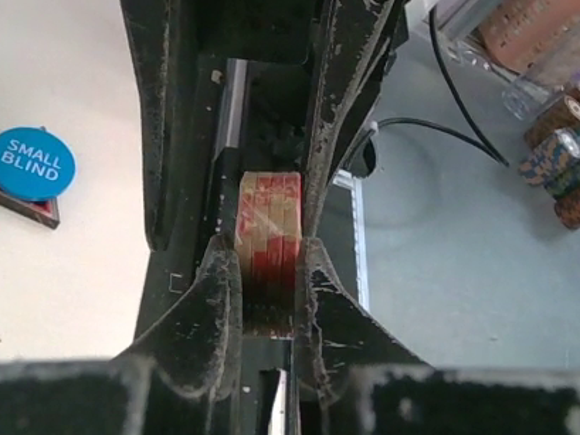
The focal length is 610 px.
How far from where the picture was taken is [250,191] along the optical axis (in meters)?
0.137

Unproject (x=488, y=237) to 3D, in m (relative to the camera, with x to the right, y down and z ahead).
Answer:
(0.194, 0.019, 0.603)

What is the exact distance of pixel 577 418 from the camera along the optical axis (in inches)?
1.29

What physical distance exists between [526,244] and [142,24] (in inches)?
22.18

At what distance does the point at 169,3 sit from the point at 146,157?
0.135ft

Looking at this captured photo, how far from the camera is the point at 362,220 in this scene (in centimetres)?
50.6

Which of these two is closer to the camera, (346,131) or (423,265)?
(346,131)

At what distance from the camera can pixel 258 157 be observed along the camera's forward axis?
472 mm

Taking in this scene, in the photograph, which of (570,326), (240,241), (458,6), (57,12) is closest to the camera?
(240,241)

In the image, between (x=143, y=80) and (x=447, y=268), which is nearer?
(x=143, y=80)

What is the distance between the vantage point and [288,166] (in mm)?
483

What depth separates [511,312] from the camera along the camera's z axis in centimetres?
55.6

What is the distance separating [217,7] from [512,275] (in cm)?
47.7

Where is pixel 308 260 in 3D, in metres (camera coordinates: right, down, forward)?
(0.004, 0.008, 0.124)

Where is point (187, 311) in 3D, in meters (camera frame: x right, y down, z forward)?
(-0.016, 0.015, 0.097)

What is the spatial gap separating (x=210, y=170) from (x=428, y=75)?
1.195 feet

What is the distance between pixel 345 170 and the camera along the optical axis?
0.529 metres

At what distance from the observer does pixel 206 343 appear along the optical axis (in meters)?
0.084

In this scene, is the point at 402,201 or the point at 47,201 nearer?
the point at 47,201

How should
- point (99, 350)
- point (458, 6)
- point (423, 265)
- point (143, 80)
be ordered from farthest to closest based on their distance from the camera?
point (458, 6) → point (423, 265) → point (99, 350) → point (143, 80)

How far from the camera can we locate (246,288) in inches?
4.26
